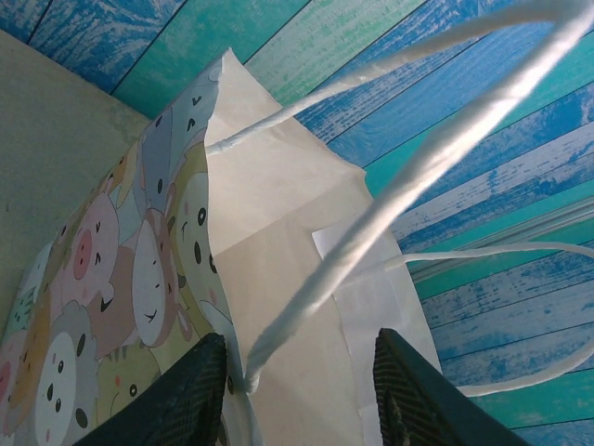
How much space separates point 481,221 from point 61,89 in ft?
2.743

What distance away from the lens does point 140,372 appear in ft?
0.424

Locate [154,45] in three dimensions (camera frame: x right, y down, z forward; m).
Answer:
(-0.171, -0.211, 0.426)

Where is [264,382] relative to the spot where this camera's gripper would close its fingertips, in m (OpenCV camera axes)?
(-0.025, 0.079, 0.160)

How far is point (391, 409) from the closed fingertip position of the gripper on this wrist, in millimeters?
26

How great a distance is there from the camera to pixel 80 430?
147 mm

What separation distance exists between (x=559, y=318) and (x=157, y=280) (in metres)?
0.895

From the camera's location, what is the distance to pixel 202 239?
0.376 feet

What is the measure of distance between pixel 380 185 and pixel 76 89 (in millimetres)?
506

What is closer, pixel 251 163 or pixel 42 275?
pixel 251 163

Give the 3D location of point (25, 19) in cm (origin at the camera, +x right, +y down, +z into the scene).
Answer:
(-29.3, -21.8, 38.5)

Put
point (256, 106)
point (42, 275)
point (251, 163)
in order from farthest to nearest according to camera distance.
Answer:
point (42, 275), point (251, 163), point (256, 106)

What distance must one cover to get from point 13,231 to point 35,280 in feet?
0.270

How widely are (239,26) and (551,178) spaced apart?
0.680 meters

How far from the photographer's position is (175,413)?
0.061 metres

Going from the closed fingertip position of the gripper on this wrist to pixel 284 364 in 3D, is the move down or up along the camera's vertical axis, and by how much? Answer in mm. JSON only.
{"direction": "down", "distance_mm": 64}

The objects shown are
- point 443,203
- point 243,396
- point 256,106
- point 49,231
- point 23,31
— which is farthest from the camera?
point 443,203

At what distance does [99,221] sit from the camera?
7.27 inches

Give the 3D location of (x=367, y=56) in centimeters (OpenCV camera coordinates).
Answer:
(8.9, -21.8, 47.2)

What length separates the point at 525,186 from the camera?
747 mm

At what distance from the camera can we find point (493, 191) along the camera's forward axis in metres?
0.751

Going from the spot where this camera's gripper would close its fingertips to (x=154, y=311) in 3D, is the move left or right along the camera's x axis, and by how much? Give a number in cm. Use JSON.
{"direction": "left", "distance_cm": 5.3}

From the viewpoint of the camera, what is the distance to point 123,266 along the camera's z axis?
15.6 centimetres

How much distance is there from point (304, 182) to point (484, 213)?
0.717 metres

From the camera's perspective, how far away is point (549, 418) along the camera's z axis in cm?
70.8

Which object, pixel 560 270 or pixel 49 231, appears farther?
pixel 560 270

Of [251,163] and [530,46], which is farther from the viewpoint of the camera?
[530,46]
